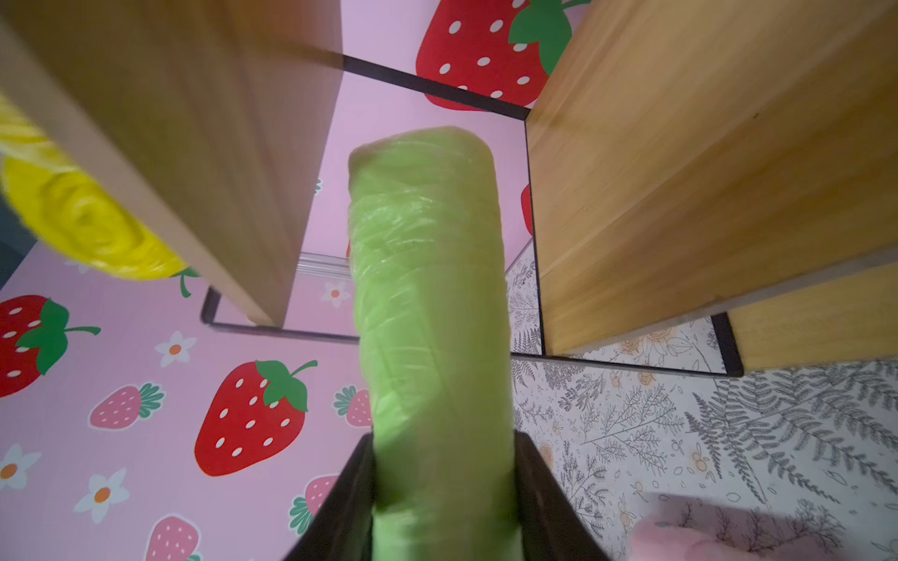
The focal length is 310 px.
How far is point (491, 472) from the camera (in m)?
0.081
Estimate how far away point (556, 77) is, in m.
0.243
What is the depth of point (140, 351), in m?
0.571
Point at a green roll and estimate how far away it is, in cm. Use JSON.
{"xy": [425, 228], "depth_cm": 9.0}
